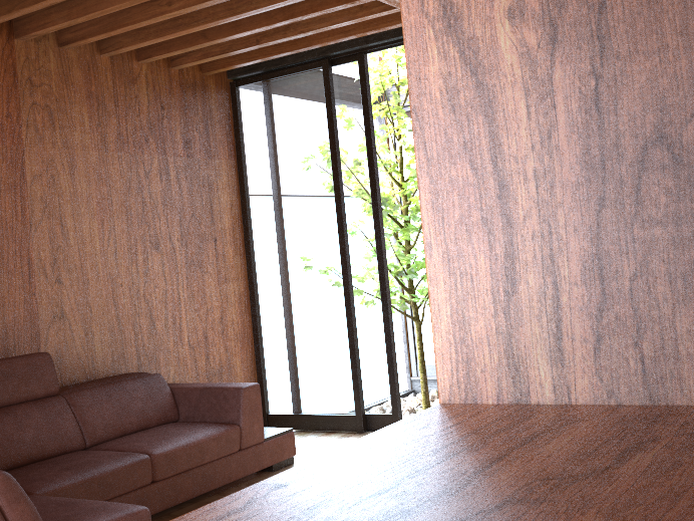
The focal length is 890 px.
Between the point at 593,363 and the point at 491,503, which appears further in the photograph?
the point at 593,363

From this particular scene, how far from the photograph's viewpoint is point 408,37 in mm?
837

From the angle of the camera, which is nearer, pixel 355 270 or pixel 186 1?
pixel 186 1

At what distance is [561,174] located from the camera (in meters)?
0.77

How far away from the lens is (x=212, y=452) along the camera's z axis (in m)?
4.17

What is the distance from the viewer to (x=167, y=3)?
4184 mm

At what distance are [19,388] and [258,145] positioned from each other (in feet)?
7.74

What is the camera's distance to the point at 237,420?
4.40m

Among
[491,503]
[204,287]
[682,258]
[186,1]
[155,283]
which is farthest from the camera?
[204,287]

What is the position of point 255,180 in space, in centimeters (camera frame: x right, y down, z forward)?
(-59, -52, 572)

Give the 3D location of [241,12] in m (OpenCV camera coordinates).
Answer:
(-0.52, -1.21, 4.31)

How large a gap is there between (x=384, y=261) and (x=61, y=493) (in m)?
2.46

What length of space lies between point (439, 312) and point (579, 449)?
0.25 meters

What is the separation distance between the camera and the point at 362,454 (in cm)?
66

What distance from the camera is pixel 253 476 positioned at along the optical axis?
4.54m

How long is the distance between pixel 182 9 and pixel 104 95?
929mm

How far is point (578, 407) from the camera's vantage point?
0.76 m

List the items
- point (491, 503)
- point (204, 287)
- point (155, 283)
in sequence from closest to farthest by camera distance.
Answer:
1. point (491, 503)
2. point (155, 283)
3. point (204, 287)

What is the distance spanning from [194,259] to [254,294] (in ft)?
1.85

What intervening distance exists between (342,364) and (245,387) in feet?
3.70

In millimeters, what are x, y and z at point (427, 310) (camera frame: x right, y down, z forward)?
(673, 417, 7446)

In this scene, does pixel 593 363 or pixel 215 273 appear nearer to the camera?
pixel 593 363

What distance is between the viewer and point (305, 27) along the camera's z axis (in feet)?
15.7
